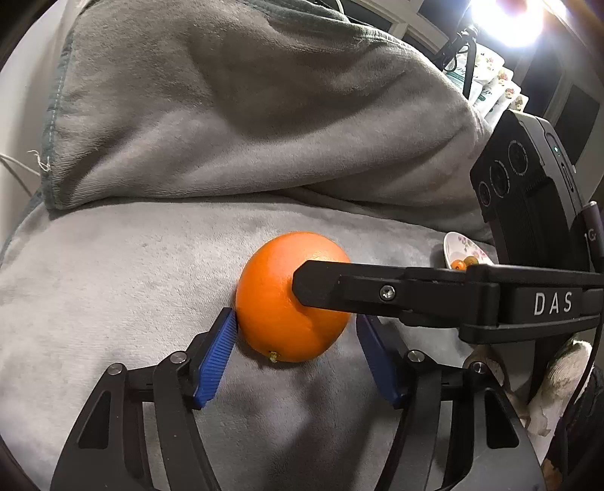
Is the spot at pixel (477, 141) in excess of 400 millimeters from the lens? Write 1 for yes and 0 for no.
0
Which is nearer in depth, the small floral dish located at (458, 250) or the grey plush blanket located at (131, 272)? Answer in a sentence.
Between the small floral dish located at (458, 250) and the grey plush blanket located at (131, 272), the lens is nearest to the grey plush blanket.
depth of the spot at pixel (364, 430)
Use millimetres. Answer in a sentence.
In this image, the depth of the spot at pixel (364, 430) is roughly 108 millimeters.
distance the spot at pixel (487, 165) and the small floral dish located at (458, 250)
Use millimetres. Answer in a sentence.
The distance of the spot at pixel (487, 165) from the small floral dish located at (458, 250) is about 203 millimeters.
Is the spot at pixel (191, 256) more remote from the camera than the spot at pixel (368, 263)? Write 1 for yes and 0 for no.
0
